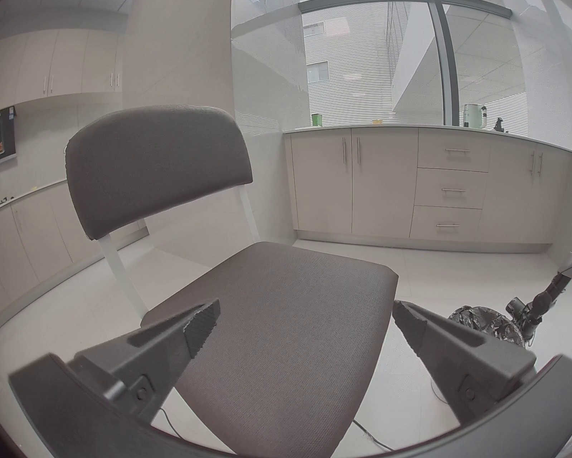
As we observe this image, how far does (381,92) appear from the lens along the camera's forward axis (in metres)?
1.122

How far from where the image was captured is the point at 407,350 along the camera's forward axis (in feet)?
1.755

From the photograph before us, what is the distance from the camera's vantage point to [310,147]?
3.379 ft

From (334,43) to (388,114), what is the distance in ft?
2.593

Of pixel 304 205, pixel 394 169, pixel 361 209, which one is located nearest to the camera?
pixel 394 169

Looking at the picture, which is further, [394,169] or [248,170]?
[394,169]

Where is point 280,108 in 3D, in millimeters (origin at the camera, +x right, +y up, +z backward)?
(-44, 707, -957)

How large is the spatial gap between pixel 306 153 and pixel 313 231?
1.798ft

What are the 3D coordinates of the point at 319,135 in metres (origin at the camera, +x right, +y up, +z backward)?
(0.186, 0.537, -0.977)

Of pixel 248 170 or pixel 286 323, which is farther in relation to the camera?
pixel 248 170

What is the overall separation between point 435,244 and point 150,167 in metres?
1.424

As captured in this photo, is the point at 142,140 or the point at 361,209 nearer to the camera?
the point at 142,140

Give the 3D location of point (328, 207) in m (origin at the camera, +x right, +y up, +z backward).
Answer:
(0.270, 0.133, -1.158)

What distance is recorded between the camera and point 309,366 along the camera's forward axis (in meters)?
0.197

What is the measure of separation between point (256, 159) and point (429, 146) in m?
0.911

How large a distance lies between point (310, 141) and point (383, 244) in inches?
32.46

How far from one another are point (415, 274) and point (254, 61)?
1.387 m

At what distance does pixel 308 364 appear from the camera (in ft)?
0.652

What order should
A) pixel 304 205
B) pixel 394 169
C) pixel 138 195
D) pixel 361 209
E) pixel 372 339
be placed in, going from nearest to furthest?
1. pixel 372 339
2. pixel 138 195
3. pixel 394 169
4. pixel 361 209
5. pixel 304 205

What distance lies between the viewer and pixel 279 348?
8.82 inches

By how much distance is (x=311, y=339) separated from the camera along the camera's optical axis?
0.756 feet

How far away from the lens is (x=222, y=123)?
37.8cm

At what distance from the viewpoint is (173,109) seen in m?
0.281
